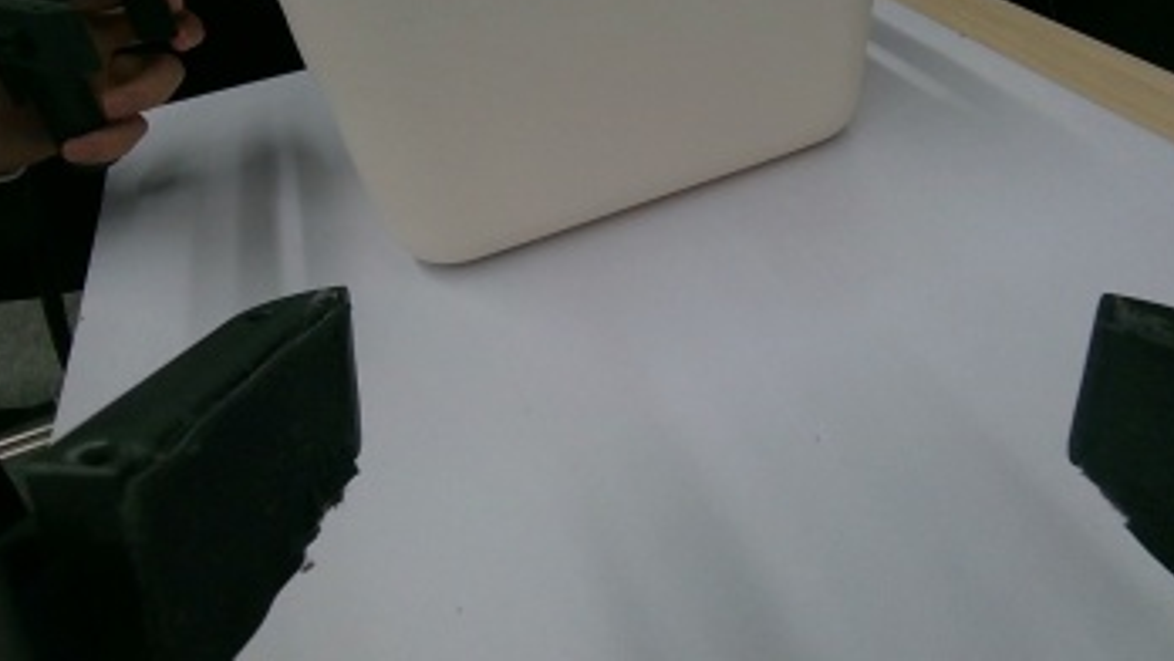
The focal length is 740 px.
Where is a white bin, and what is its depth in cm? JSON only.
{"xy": [578, 15], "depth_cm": 27.3}
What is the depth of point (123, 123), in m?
0.350
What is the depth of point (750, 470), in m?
0.242
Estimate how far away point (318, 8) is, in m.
0.241
